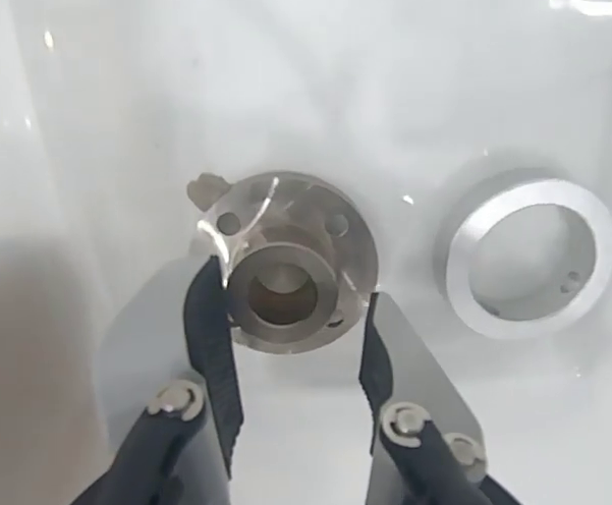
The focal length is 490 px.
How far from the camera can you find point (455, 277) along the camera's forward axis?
0.146 meters

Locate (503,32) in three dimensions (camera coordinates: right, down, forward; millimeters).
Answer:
(50, -56, 133)

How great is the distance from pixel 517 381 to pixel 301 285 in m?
0.090

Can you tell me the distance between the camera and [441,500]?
73 mm

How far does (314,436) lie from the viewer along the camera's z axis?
0.166 metres

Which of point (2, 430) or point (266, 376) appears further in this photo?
point (266, 376)

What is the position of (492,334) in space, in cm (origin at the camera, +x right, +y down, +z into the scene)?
(5.7, 2.5, 15.2)

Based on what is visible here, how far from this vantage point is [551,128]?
14.2cm

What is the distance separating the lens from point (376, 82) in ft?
0.443

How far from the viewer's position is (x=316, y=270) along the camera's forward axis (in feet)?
0.410

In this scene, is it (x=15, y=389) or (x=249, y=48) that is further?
(x=249, y=48)

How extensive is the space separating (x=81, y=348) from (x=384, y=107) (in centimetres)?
11.2

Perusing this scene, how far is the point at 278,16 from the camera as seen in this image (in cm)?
12.8

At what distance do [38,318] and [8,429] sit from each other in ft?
0.098

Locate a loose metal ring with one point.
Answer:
(529,255)

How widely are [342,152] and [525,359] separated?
9.4 centimetres

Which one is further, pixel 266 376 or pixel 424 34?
pixel 266 376

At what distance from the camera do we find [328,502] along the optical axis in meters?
0.177
